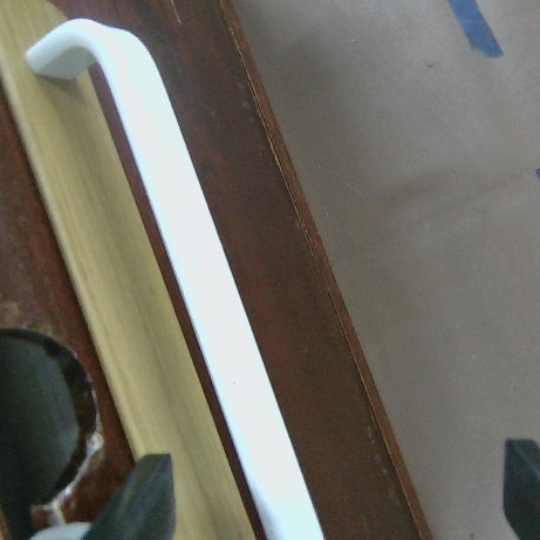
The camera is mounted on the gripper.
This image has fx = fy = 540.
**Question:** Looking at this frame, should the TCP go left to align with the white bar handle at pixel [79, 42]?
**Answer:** Yes.

